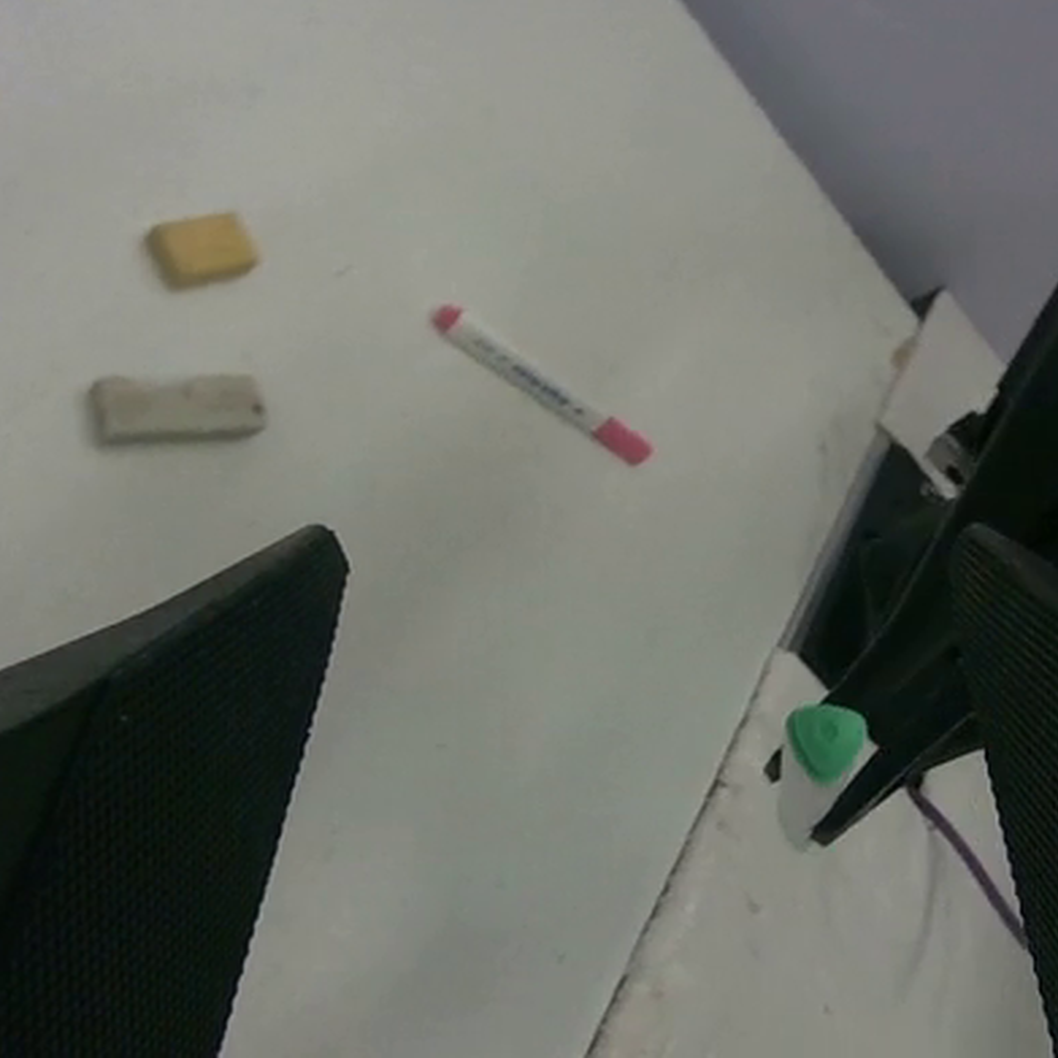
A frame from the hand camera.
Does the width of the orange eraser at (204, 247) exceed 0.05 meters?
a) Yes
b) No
b
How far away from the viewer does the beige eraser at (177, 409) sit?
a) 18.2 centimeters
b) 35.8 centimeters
b
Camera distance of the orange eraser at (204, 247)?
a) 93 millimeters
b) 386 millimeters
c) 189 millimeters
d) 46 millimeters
b
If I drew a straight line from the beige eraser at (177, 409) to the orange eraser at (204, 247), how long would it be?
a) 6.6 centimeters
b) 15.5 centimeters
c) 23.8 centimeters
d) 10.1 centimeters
a
